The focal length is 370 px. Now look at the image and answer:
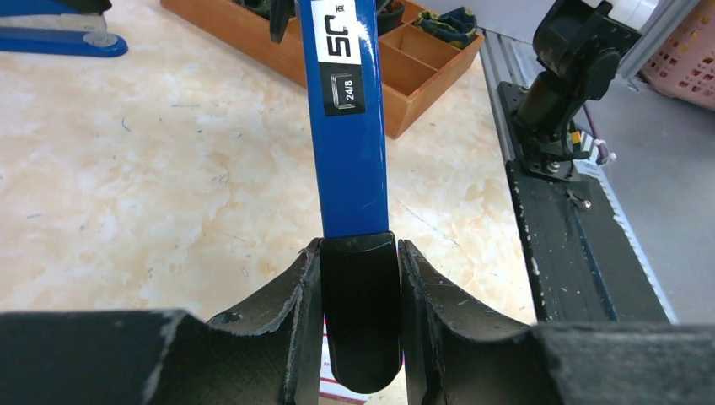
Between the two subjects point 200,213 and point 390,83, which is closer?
point 200,213

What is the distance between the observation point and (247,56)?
16.63 inches

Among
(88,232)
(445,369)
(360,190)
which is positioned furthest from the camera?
(88,232)

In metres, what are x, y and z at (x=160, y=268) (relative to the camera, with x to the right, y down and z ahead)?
(-0.130, 0.042, 0.232)

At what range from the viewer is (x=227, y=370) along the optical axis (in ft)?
0.144

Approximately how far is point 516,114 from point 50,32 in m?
0.504

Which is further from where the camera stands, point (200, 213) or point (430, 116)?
point (430, 116)

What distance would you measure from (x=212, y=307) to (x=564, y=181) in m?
0.375

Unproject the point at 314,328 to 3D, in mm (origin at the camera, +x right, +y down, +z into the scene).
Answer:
(-13, 33, 95)

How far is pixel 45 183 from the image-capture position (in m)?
0.251

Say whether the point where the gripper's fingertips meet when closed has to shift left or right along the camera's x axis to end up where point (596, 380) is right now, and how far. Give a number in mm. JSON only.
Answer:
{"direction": "right", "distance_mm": 20}

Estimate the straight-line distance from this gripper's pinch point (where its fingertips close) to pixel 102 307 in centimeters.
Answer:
16.8

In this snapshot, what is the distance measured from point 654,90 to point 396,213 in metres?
0.674

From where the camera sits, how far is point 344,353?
0.126m

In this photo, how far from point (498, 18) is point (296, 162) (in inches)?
21.94

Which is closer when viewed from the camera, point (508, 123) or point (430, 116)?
point (430, 116)

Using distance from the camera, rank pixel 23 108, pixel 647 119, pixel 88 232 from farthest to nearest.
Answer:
pixel 647 119 > pixel 23 108 > pixel 88 232

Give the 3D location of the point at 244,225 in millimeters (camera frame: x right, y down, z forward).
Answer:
(-88, 17, 270)

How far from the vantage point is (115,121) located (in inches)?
12.00

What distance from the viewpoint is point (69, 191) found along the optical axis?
0.251 meters

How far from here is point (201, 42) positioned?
419 millimetres

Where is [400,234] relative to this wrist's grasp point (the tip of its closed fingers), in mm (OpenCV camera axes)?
(31, 7, 152)

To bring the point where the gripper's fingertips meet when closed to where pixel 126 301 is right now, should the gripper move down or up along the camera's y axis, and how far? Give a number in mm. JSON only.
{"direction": "down", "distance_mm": 39}

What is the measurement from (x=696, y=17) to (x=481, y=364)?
0.852 m

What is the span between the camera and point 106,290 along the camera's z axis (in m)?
0.215

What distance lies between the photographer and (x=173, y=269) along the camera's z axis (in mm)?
234

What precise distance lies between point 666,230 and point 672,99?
43.6cm
